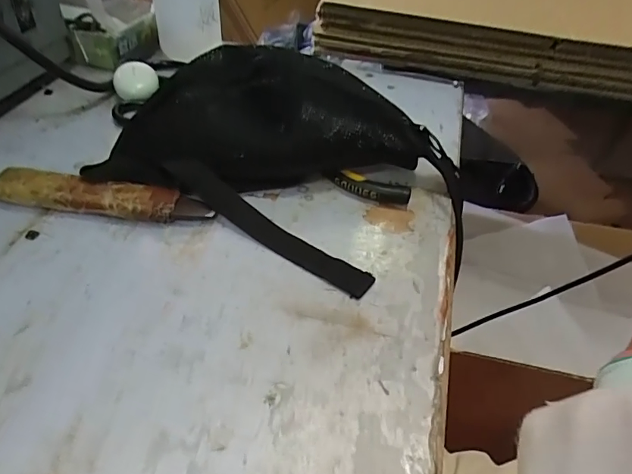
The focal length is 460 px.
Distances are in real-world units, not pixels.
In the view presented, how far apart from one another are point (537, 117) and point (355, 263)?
989 millimetres

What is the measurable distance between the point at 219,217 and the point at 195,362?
136mm

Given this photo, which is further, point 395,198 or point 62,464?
point 395,198

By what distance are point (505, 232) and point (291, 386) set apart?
0.665 m

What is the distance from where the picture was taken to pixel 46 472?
0.245 meters

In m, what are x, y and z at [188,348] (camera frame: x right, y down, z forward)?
(-0.083, 0.072, 0.299)

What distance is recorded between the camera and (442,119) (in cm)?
54.1

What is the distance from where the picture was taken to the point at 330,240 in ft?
1.236

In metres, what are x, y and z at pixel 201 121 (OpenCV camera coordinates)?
(-0.112, -0.113, 0.453)

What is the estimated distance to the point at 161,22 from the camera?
1.937 ft

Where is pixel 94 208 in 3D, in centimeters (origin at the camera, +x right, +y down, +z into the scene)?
(-18.1, -2.3, 37.7)

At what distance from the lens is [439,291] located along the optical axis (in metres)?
0.348

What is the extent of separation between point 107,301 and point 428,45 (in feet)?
1.601

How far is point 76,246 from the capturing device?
35.7 cm

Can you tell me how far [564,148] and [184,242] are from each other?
1192 mm

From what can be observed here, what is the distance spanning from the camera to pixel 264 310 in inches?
12.85

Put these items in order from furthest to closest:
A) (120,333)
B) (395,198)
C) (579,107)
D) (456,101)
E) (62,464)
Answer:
1. (579,107)
2. (456,101)
3. (395,198)
4. (120,333)
5. (62,464)

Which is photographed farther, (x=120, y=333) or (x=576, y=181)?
(x=576, y=181)

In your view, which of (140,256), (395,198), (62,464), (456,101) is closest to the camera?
(62,464)

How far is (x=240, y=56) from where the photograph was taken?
1.364 feet

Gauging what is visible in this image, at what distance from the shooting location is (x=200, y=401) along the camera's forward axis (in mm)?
276

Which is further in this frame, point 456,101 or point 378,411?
point 456,101

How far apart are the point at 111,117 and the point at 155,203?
0.602ft
